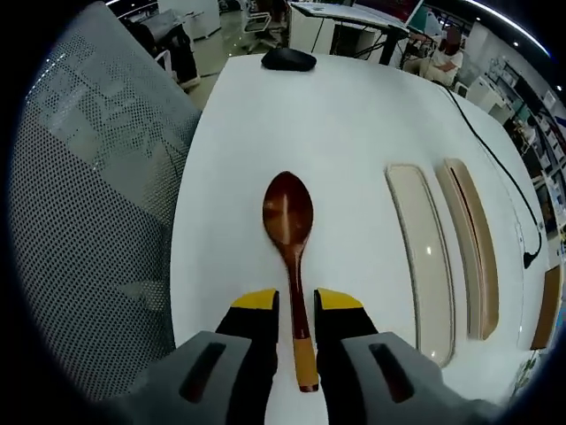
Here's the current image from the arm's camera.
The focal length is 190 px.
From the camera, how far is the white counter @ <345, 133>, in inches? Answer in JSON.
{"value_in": 8.1}

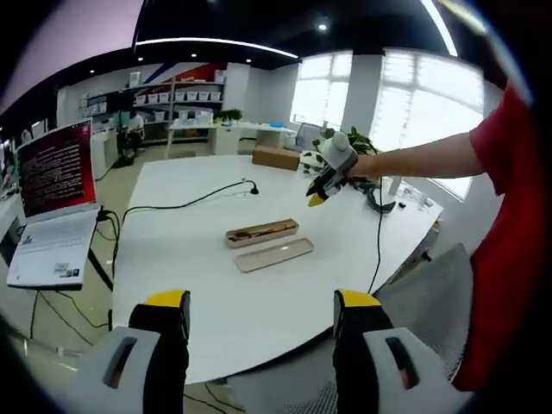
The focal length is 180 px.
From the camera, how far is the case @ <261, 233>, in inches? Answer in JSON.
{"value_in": 21.2}

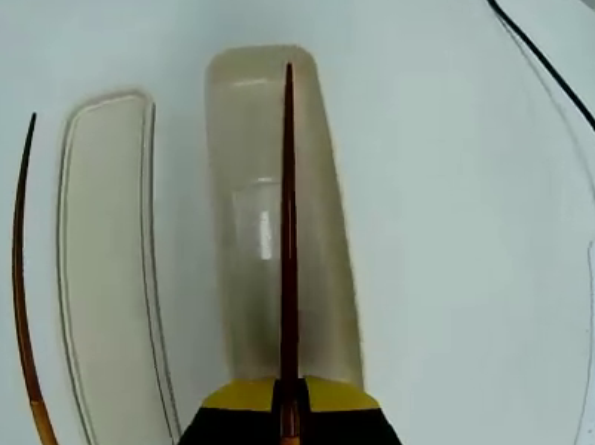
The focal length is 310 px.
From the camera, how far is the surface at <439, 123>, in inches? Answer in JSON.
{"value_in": 6.6}

